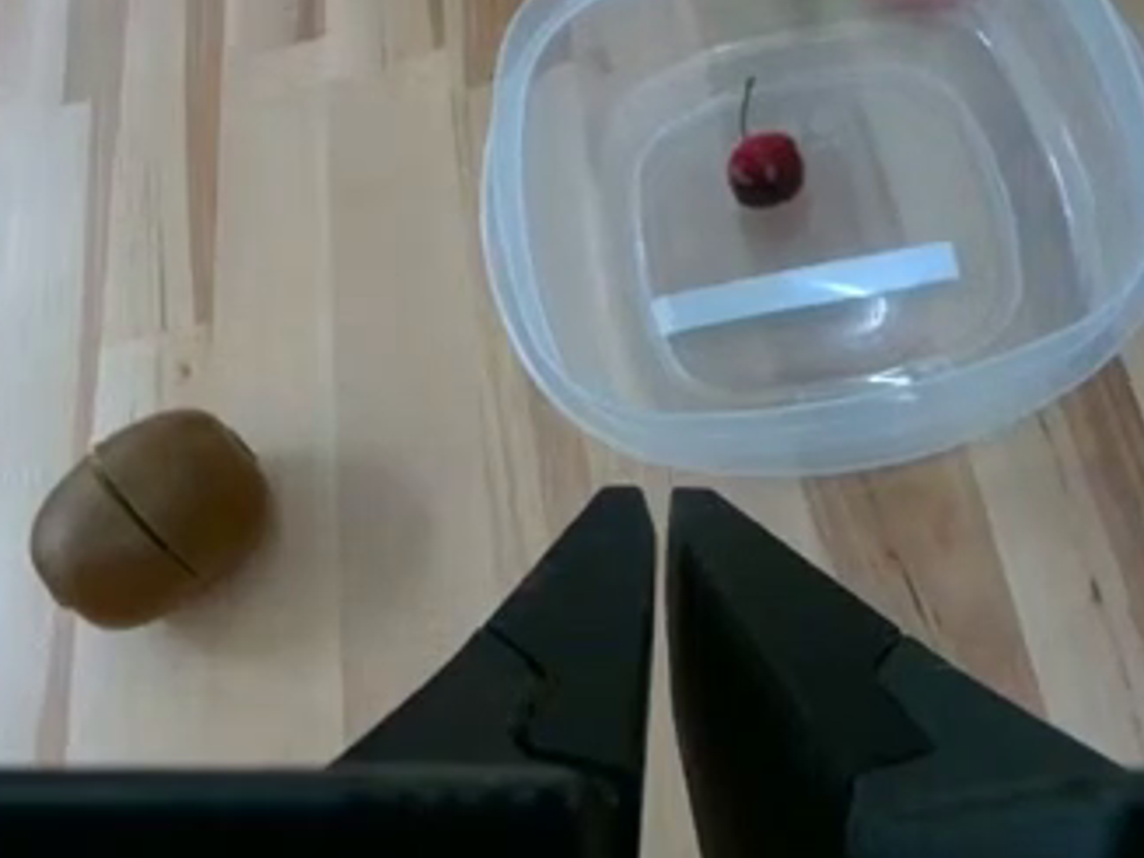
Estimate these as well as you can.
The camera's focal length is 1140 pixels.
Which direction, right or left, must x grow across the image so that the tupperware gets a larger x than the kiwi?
right

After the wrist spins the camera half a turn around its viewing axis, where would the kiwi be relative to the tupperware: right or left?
right

